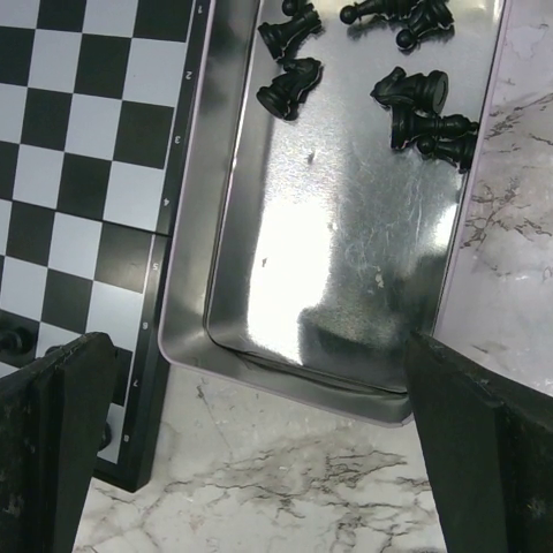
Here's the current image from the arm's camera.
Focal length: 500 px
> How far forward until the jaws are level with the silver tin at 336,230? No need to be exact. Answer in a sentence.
Moving straight along its axis, the tool tip reaches the level of the silver tin at 336,230 after 4 inches.
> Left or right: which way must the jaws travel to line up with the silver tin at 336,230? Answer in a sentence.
Relative to my fingers, the silver tin at 336,230 is on my right.
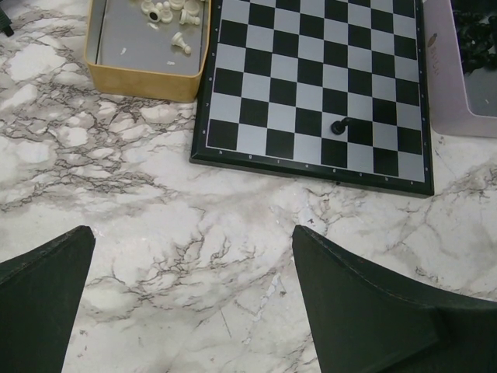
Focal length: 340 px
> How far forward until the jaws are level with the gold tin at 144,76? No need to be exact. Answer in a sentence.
Moving straight along its axis, the tool tip reaches the level of the gold tin at 144,76 after 9 inches.
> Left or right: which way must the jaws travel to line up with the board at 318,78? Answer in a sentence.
Relative to my fingers, the board at 318,78 is on my right.
